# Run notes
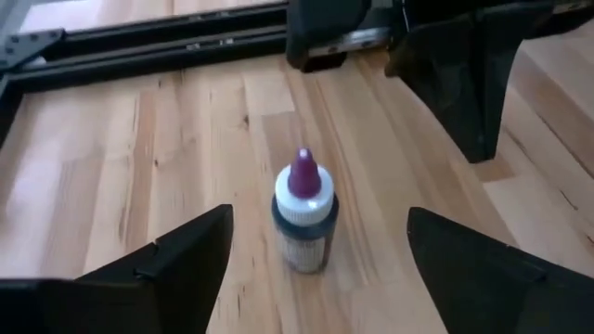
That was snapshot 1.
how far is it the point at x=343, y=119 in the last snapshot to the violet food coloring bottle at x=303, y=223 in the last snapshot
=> 16.4 cm
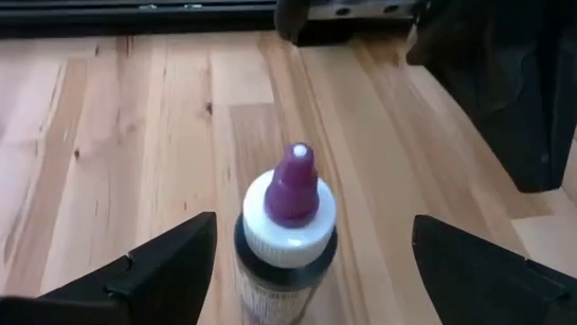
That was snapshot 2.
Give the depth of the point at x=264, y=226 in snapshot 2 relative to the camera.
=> 9.3 cm
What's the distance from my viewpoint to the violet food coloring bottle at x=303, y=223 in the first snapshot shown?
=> 14.1 cm
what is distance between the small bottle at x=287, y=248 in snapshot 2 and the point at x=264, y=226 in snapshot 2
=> 0.9 cm
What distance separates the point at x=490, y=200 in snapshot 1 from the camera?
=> 23.3 cm
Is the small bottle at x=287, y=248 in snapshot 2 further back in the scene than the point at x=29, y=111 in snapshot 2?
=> no
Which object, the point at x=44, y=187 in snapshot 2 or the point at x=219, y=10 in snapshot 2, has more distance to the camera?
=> the point at x=219, y=10 in snapshot 2
